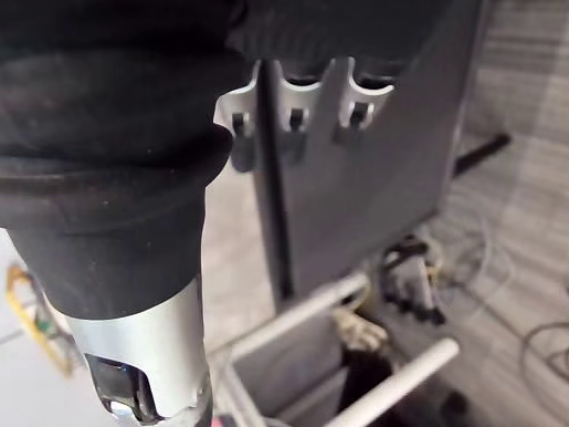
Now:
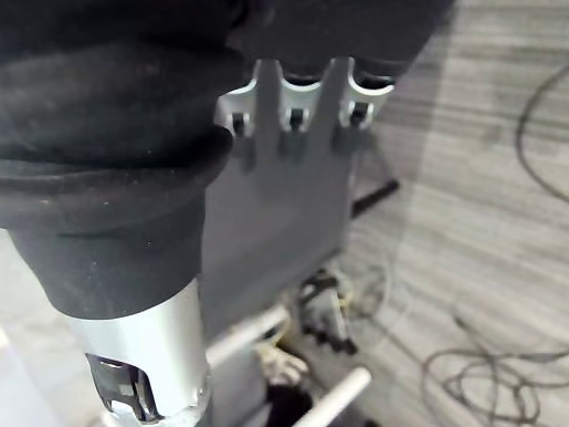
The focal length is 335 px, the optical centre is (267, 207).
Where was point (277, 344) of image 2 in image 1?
[356, 310]
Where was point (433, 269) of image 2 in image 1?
[545, 234]
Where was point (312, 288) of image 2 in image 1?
[396, 255]
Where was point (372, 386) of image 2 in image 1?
[461, 358]
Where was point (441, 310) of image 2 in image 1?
[551, 279]
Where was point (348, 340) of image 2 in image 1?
[435, 309]
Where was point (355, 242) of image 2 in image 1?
[451, 206]
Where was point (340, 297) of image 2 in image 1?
[428, 264]
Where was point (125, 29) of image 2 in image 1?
on the gripper
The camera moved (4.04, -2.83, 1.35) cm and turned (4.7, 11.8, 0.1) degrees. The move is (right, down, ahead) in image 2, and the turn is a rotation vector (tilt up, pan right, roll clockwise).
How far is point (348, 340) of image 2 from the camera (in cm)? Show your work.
Same point in image 1: (435, 309)
Lens distortion: small
Without the rotation = (435, 309) rotated by (-4.7, -11.8, -0.1) degrees = (359, 331)
Disparity in x = 359 - 348 = 11 px
Pixels from centre = 359 - 267 = 92 px
Depth = (focal length * move right - pixels from centre * move ahead) / disparity = (335 * 4.04 - 92 * 1.35) / 11 = (1353.4 - 124.2) / 11 = 1229.2 / 11 = 111.7 cm
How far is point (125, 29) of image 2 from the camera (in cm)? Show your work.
Same point in image 1: it moves with the camera, so can't triangulate
Depth: about 4.5 cm
